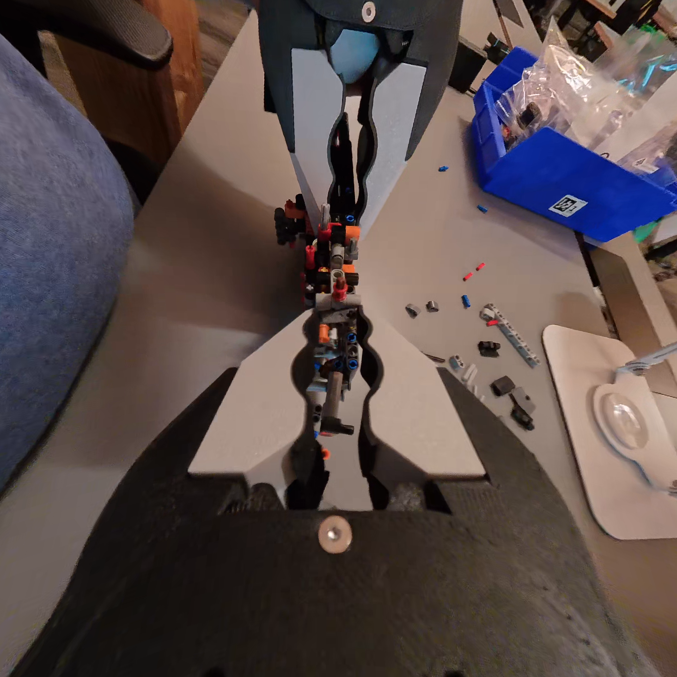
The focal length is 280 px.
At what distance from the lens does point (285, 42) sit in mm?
127

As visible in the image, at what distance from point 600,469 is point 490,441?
0.340 metres

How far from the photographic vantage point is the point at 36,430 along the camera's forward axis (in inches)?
6.04

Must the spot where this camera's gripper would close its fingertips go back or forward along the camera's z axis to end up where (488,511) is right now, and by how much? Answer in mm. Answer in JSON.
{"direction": "back", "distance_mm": 96}

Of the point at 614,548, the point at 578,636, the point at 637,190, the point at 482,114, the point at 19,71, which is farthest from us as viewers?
the point at 482,114

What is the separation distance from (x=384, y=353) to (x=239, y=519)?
66 millimetres

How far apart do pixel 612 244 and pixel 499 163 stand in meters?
0.303

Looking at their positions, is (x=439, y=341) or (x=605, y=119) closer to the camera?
(x=439, y=341)

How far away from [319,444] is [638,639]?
31.9 centimetres

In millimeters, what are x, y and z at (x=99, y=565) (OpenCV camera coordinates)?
(-41, 39, 49)

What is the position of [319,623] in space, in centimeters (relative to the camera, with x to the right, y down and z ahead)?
(-0.3, 4.0, 4.0)

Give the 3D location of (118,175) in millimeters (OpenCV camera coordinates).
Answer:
(-161, -120, 208)

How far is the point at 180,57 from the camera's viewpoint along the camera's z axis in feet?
1.659

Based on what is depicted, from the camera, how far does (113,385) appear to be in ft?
0.623

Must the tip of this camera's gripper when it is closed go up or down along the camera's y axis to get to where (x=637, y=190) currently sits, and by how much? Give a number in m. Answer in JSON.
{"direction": "up", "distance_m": 0.193}

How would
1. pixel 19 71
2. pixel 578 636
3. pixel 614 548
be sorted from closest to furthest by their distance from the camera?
pixel 578 636
pixel 19 71
pixel 614 548

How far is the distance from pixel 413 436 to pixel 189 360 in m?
0.191

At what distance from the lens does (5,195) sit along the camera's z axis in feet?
0.393

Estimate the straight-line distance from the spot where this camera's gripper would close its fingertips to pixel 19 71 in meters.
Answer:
0.220

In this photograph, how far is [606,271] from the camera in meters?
0.464

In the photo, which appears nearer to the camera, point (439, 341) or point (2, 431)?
point (2, 431)

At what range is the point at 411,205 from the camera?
14.48 inches

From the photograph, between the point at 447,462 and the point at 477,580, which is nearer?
the point at 477,580

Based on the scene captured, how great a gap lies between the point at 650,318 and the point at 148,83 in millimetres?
912

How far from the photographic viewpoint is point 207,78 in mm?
1383

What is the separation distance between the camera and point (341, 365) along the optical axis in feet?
0.499

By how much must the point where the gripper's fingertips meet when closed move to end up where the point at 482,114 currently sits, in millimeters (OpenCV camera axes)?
(229, -341, 299)
